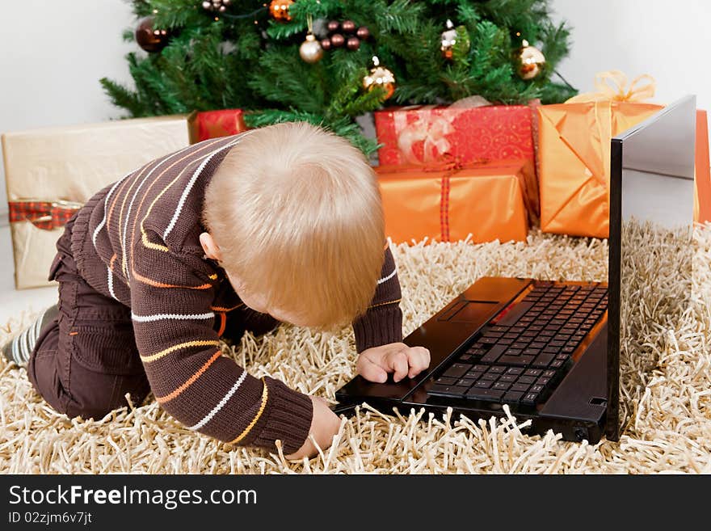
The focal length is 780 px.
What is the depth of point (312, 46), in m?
1.521
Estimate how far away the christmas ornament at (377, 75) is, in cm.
153.7
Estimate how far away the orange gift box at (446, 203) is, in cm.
151.6
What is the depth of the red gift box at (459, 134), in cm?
160.3
